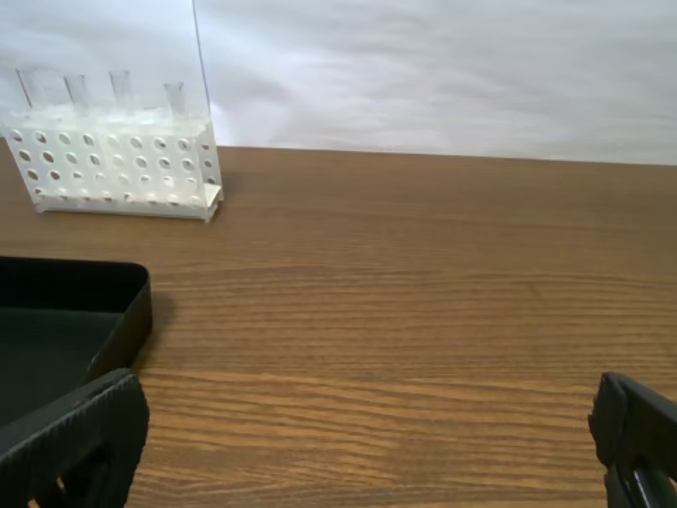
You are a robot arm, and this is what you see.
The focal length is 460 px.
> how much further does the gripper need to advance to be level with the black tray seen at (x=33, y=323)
6.4 inches
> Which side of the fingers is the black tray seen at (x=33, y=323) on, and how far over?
left 9.9 inches
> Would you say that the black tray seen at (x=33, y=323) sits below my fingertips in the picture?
no
